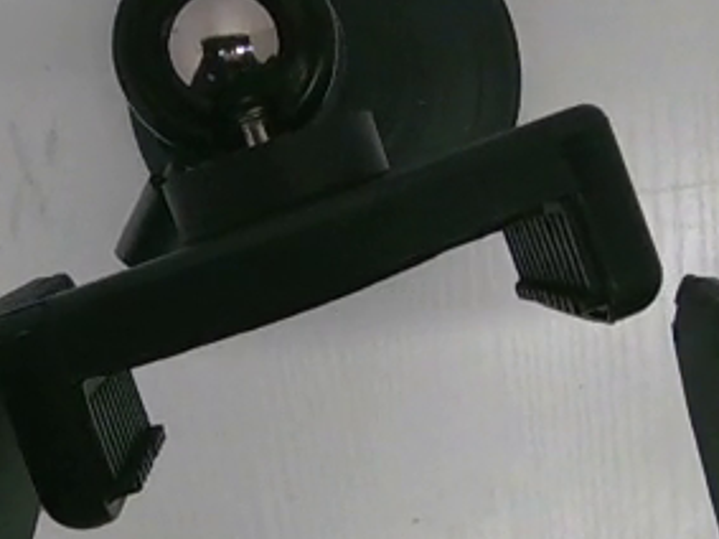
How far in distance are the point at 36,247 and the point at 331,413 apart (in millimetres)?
103

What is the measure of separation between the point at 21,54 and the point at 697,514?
24.8 centimetres

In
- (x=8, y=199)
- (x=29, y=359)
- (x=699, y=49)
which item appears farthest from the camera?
(x=8, y=199)

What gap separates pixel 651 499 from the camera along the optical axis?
30.7 centimetres

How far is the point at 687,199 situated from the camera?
0.957ft

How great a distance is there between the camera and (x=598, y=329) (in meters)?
0.300

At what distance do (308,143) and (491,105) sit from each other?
16.4 cm

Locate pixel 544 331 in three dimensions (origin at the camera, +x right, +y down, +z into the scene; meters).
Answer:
(0.056, 0.018, 0.301)

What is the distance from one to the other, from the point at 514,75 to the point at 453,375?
0.092 m

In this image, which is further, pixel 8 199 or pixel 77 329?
pixel 8 199

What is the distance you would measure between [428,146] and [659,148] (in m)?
0.069

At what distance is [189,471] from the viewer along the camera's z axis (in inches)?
12.43

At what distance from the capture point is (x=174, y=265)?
124mm

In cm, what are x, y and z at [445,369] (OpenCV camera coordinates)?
(2.6, 3.0, 30.5)

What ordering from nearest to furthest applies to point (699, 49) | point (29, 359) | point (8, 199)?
point (29, 359) < point (699, 49) < point (8, 199)

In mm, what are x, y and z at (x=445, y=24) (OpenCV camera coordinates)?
(25, -70, 280)

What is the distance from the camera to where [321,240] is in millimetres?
124

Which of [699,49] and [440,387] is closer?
[699,49]

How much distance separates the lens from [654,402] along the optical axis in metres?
0.302

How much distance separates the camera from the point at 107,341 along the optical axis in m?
0.123

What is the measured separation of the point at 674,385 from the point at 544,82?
0.099 metres

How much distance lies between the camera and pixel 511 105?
28.6 centimetres

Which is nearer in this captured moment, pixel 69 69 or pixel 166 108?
pixel 166 108
